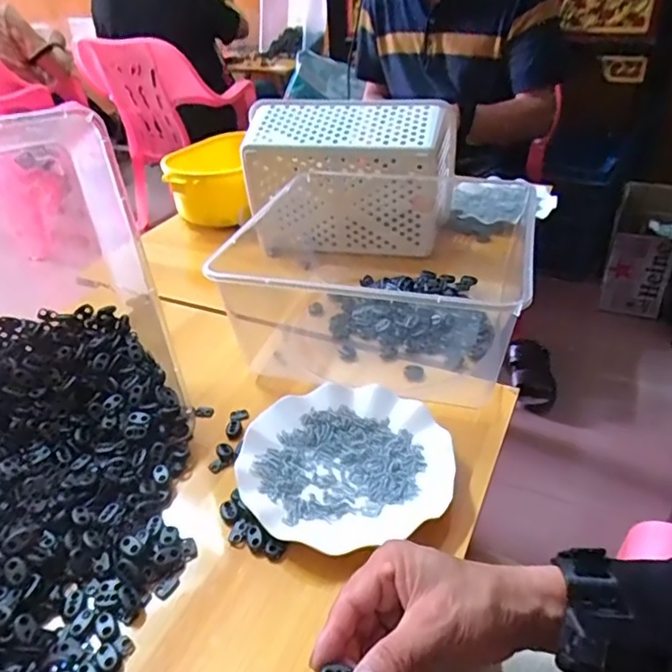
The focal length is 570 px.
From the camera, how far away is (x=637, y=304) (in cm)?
157.9

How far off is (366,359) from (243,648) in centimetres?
33.4

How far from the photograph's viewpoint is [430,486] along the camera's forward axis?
46.4 centimetres

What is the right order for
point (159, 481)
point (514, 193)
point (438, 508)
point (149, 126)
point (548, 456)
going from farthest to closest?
1. point (149, 126)
2. point (548, 456)
3. point (514, 193)
4. point (159, 481)
5. point (438, 508)

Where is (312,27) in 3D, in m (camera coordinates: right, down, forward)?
(-0.094, -1.261, 2.316)

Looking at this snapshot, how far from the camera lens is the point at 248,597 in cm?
40.9

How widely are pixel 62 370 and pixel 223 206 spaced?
0.437 m

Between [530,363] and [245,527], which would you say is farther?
[530,363]

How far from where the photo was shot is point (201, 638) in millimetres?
390

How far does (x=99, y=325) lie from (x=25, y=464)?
16.0cm

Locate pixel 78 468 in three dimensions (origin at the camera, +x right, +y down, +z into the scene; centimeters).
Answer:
(-22.9, 11.7, 50.3)

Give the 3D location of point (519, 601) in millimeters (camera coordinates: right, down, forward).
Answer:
(110, 158, 337)

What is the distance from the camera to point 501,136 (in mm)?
1304

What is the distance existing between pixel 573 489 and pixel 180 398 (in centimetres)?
87.8

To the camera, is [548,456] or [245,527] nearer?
[245,527]

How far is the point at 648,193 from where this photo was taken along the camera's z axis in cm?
153.9

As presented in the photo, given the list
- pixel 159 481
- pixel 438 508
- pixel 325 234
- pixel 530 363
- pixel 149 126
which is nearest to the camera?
pixel 438 508

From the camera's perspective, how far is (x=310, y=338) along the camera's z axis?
2.229 feet

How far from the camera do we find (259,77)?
2380 millimetres

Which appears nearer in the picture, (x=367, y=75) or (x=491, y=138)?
(x=491, y=138)

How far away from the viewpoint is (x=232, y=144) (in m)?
0.957

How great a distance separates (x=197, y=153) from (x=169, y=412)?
0.567m

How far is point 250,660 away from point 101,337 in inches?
13.85
